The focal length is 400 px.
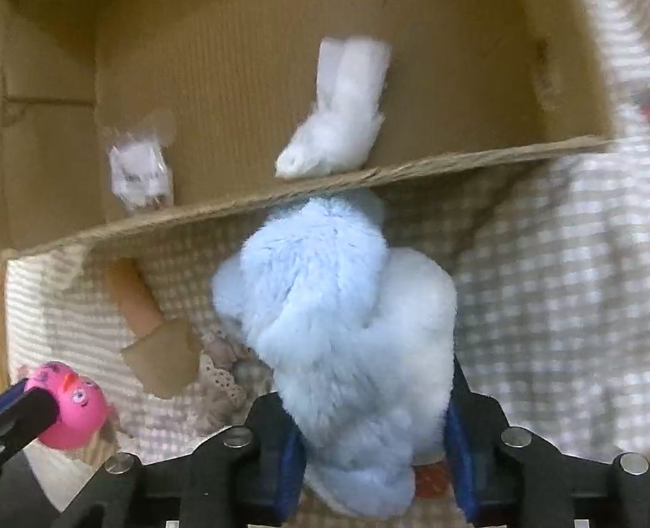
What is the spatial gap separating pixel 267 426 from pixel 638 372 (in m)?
0.111

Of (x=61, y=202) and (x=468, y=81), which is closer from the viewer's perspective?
(x=468, y=81)

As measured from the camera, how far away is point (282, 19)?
164 mm

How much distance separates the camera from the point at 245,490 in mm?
71

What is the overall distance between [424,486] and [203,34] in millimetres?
232

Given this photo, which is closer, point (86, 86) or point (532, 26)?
point (532, 26)

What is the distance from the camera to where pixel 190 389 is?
16.8 cm

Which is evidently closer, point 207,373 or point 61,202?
point 207,373

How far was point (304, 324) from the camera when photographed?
0.084 metres

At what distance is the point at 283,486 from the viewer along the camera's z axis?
0.073m

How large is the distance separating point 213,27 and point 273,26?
39 mm

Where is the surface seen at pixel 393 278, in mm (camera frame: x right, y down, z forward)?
(16, 3, 94)

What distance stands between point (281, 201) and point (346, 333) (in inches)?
1.59

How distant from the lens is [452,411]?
0.088m

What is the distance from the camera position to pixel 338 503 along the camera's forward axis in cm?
9.5

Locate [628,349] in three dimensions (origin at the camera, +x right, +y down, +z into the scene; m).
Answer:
(0.092, 0.027, 0.094)

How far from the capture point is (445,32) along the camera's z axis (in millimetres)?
138

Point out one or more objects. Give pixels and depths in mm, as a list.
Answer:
- fluffy light-blue plush (349, 326): 85 mm
